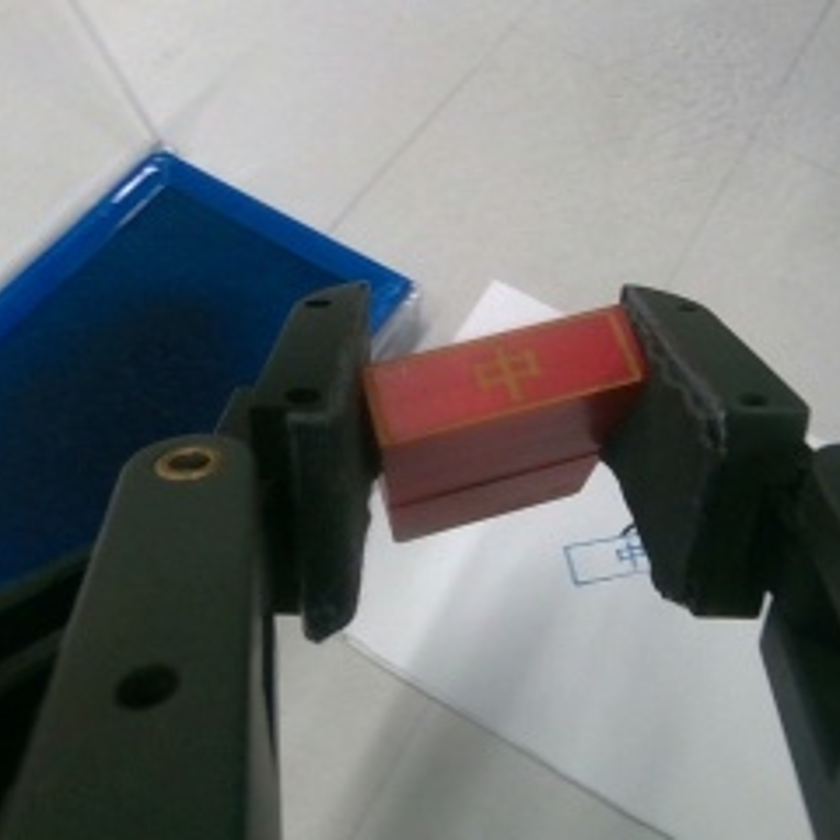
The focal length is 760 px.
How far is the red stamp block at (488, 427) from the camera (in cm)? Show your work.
Real span ≈ 3.4 cm
Edges: (382, 453), (637, 391)
Apparent span = √((637 − 382)² + (453 − 391)²) = 262 px
Distance = focal length × real span / apparent span = 760 × 3.4 / 262 = 9.9 cm
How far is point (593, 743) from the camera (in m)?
0.162
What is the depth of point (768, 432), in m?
0.078
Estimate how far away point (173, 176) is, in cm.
20.6
